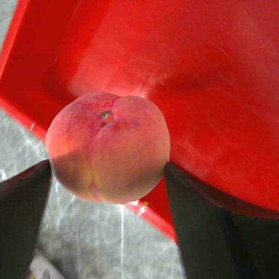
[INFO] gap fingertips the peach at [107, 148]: 3 centimetres.
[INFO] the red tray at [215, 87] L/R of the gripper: Right.
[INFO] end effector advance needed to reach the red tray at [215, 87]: 12 centimetres.
